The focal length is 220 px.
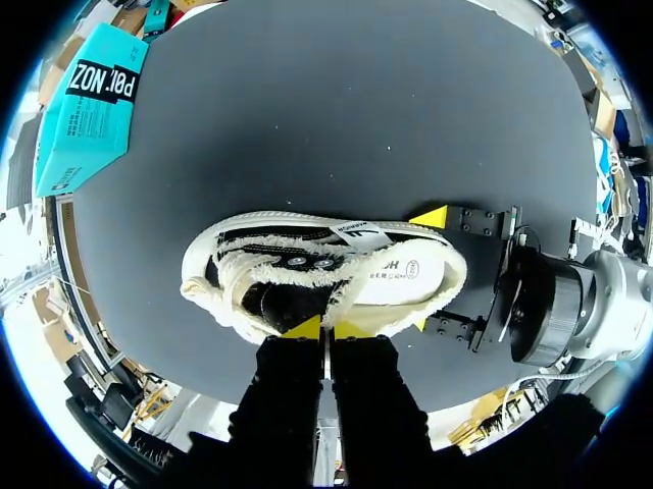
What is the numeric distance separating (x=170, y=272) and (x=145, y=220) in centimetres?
8.3

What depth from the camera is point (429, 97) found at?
0.162 m

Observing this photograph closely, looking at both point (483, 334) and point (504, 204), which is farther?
point (504, 204)

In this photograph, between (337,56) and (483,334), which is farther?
(337,56)

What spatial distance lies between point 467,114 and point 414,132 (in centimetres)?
7.1

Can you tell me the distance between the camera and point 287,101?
6.88 inches

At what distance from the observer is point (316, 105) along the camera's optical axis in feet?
0.571

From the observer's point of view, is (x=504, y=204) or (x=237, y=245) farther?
(x=504, y=204)

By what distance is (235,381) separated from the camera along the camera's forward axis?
10.55 inches

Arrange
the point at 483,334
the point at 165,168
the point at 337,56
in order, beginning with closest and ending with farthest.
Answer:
the point at 483,334
the point at 337,56
the point at 165,168

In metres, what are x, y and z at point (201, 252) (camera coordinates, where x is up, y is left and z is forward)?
(-0.012, 0.117, 0.175)

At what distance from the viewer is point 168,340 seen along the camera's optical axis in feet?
0.874

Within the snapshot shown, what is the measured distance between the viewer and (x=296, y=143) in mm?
184

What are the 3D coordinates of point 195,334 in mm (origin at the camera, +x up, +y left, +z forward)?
(-141, 196, 251)

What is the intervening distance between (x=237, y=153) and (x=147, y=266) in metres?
0.221

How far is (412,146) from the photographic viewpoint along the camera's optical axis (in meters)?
0.176

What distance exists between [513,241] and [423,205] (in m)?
0.092

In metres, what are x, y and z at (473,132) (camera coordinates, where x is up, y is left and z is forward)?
(0.109, -0.149, 0.165)

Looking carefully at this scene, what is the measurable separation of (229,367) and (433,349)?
0.954 feet

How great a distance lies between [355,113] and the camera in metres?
0.173

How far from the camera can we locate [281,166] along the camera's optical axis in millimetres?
190

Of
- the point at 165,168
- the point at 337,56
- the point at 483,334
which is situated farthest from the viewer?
the point at 165,168

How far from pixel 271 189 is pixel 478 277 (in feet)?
0.785
